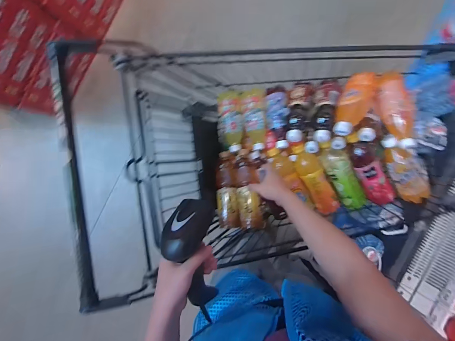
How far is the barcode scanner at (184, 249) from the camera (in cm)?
43.9
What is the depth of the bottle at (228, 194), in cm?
78.2
